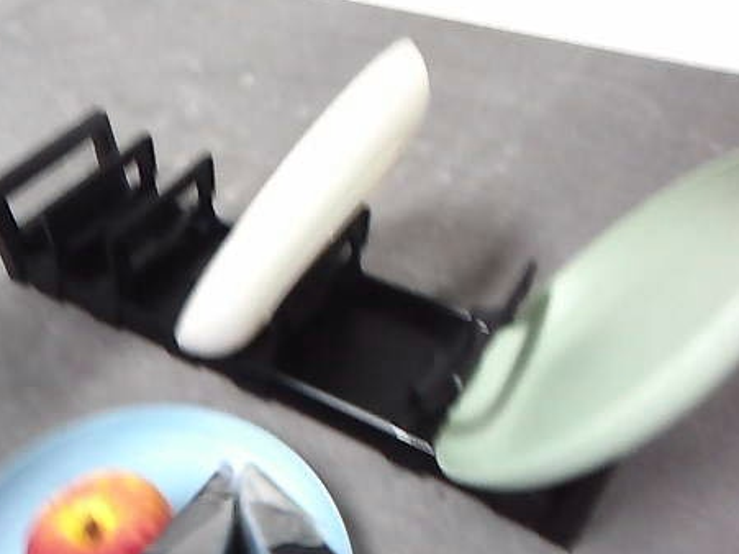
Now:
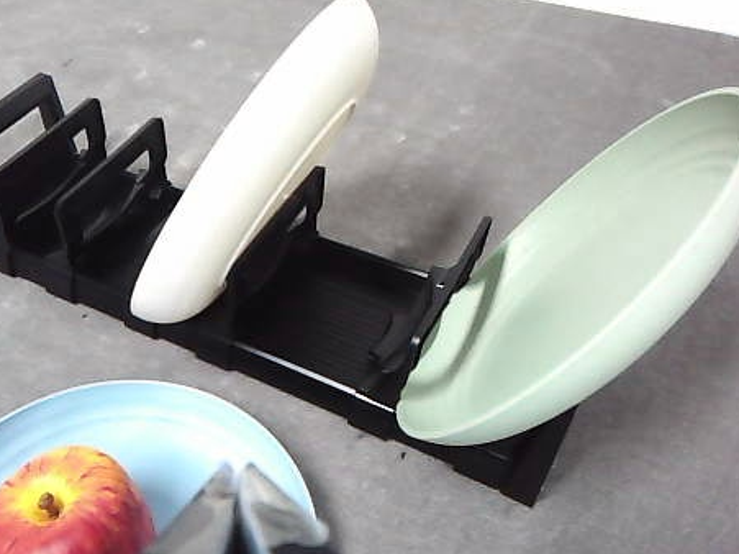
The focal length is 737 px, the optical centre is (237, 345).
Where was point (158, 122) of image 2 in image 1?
[207, 157]
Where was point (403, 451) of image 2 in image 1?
[442, 490]
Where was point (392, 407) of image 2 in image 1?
[432, 445]
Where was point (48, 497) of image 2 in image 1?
[91, 521]
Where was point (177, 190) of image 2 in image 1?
[225, 224]
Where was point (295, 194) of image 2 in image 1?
[340, 231]
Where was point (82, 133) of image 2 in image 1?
[133, 163]
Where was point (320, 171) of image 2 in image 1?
[367, 210]
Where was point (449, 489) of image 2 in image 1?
[488, 530]
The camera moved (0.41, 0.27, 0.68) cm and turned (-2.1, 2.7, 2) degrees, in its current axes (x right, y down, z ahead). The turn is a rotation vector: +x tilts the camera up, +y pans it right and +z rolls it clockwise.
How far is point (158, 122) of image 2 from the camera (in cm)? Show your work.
Match in image 1: (207, 157)
Lens distortion: small
With the camera's turn undone = (207, 157) rotated by (2.1, -2.7, -2) degrees = (165, 129)
Parallax in x = 165 - 158 = 7 px, too small to triangulate
Depth ~ 47.0 cm
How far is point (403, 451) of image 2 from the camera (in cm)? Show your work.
Match in image 1: (442, 490)
Lens distortion: small
With the camera's turn undone = (442, 490) rotated by (2.1, -2.7, -2) degrees = (408, 454)
Parallax in x = 408 - 403 = 5 px, too small to triangulate
Depth ~ 39.3 cm
